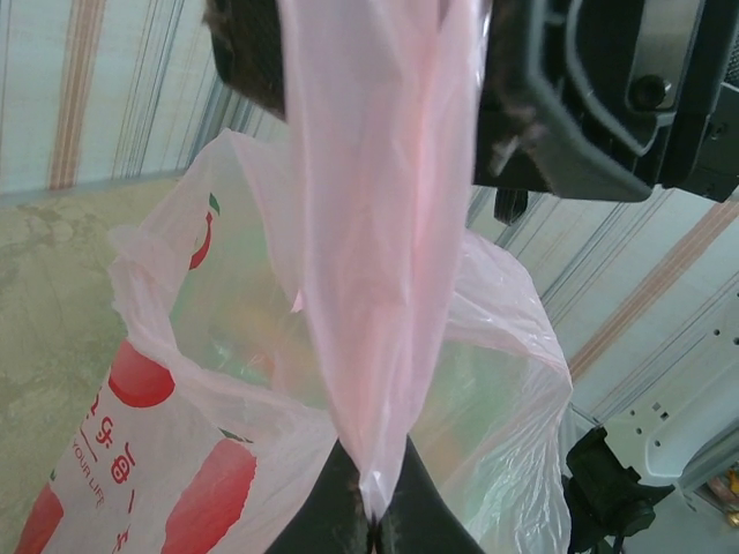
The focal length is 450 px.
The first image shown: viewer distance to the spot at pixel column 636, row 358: 73.6 cm
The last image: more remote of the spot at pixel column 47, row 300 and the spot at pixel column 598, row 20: the spot at pixel column 47, row 300
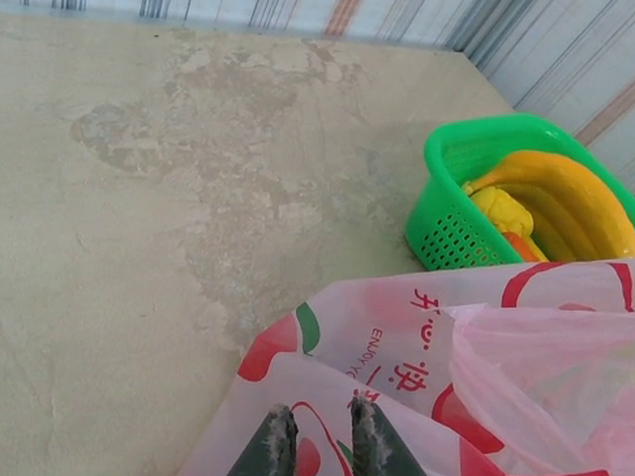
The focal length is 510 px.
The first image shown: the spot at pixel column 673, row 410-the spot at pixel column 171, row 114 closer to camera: the spot at pixel column 673, row 410
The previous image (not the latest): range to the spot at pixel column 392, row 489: 6.4 cm
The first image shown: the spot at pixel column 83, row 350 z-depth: 42.7 cm
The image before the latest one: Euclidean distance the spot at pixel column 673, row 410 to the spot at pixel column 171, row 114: 79.7 cm
